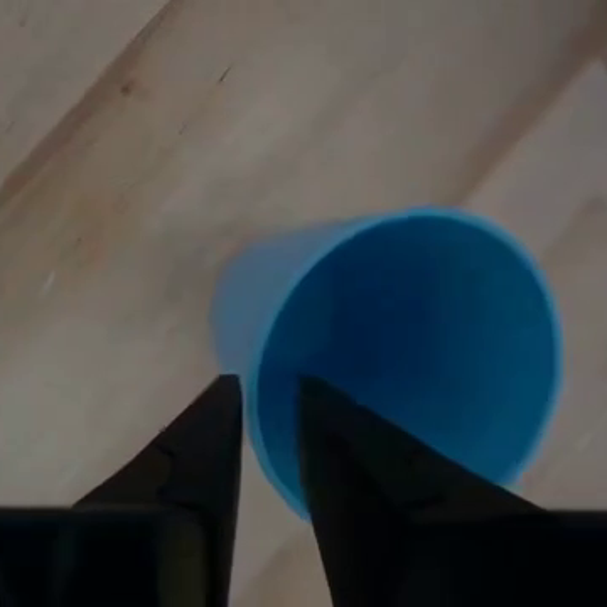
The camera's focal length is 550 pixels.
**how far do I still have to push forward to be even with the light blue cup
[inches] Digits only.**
2.0

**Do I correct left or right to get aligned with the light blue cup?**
right

